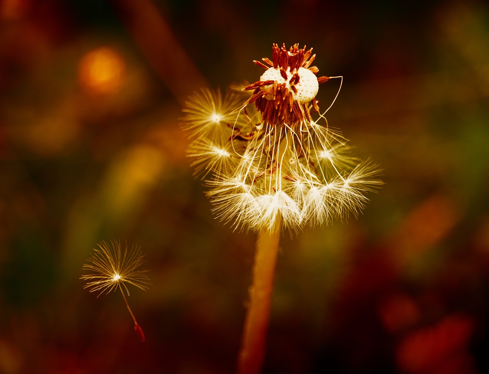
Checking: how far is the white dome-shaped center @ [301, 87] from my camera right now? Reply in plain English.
Its depth is about 3.7 in.
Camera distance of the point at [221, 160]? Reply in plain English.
Around 4.6 in.
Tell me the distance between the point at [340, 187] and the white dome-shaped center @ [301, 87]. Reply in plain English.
Best guess: 1.1 in.
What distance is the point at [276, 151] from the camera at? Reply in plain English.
Depth: 4.1 in.
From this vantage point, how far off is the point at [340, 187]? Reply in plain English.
The depth is 4.5 in.
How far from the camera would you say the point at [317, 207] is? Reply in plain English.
Roughly 4.2 in from the viewpoint.
